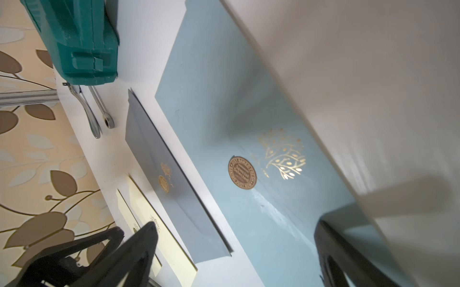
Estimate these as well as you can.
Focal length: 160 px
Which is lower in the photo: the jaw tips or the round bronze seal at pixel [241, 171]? The jaw tips
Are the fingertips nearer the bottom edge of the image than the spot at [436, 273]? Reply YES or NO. NO
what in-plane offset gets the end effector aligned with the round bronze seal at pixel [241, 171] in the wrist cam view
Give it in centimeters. Right by 0.6 cm and up by 1.0 cm
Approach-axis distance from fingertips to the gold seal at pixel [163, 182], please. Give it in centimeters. 11.9 cm
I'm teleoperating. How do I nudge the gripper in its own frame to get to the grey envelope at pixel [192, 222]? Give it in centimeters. Left by 5.5 cm, down by 9.5 cm and forward by 8.0 cm
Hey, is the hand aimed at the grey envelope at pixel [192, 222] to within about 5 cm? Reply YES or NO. NO
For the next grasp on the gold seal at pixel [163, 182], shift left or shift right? Left
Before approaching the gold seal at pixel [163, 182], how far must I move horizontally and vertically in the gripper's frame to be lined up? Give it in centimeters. Left by 10.2 cm and down by 6.6 cm
